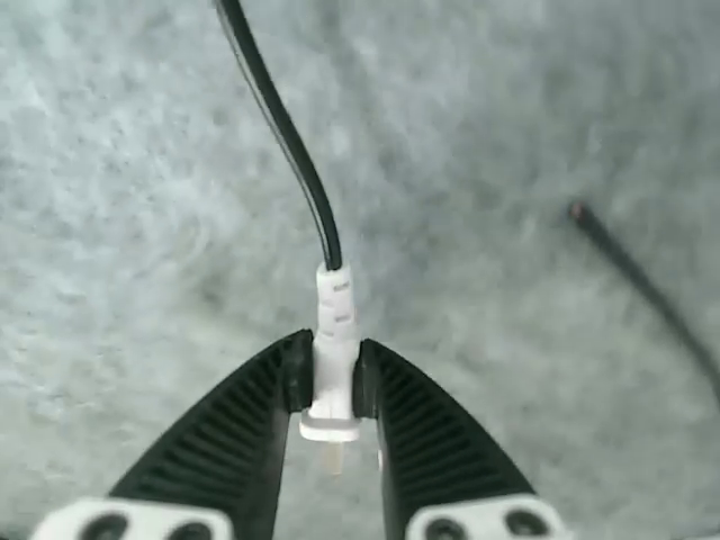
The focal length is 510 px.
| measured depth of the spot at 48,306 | 160 mm. |
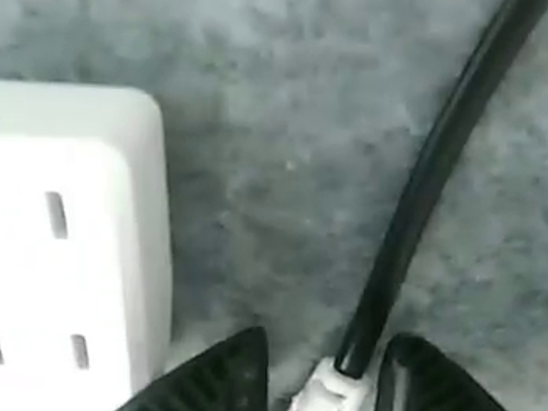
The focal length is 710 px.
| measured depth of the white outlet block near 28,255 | 102 mm. |
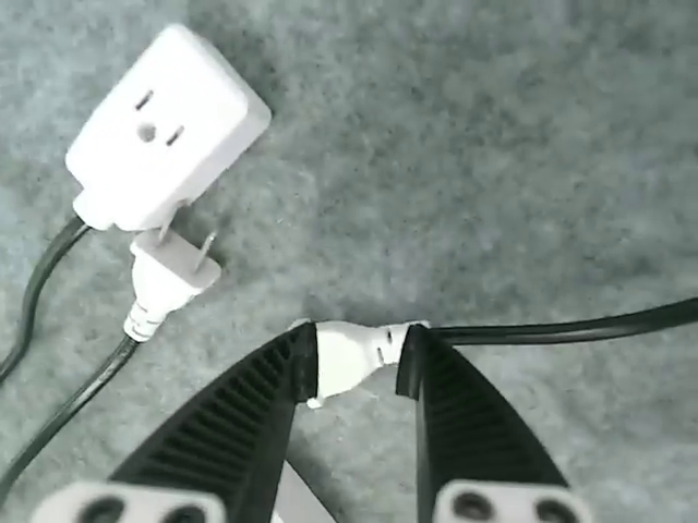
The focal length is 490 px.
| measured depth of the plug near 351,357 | 152 mm. |
